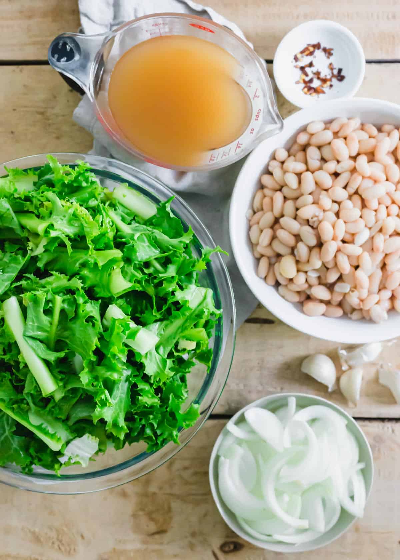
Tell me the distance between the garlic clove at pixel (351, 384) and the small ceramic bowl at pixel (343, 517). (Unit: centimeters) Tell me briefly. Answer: Roughly 10.7 cm in a straight line.
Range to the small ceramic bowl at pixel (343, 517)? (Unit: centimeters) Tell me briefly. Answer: Approximately 64.0 cm.
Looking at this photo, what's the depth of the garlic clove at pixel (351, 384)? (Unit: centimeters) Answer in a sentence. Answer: That's 65.0 cm.
